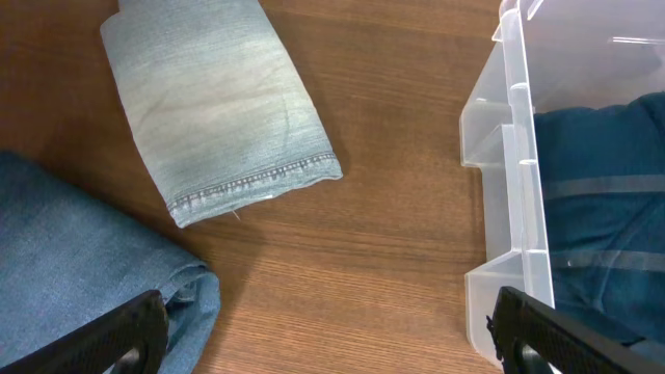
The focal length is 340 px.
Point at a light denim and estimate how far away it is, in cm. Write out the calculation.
Location: (234, 147)
Edge pixels: (130, 123), (294, 67)
Apparent span = √((294 − 130)² + (123 − 67)²) = 173 px
True span ≈ 15.9 cm
Depth = focal length × true span ÷ apparent span = 340 × 15.9 ÷ 173 = 31.2 cm
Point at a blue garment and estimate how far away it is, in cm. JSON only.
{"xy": [84, 259], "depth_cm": 24.7}
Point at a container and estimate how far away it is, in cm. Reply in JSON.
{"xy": [578, 53], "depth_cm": 27.8}
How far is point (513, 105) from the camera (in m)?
0.201
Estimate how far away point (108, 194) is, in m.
0.323
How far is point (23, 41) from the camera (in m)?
0.380
